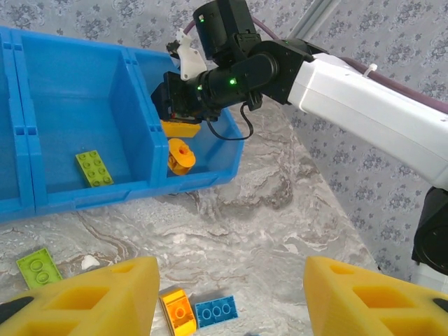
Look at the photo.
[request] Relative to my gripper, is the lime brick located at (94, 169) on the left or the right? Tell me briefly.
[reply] Easy: left.
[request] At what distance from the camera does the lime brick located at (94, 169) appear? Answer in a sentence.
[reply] Its depth is about 40.8 cm.
